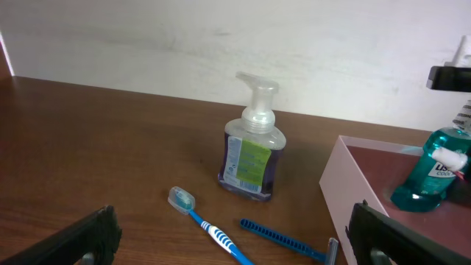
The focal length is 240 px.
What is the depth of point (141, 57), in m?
0.575
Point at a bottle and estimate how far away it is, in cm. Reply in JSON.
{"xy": [255, 140], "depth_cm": 29.1}
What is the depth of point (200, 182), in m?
0.357
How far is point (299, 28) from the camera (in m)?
0.535
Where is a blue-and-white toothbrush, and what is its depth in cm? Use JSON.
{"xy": [182, 202], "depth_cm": 29.9}
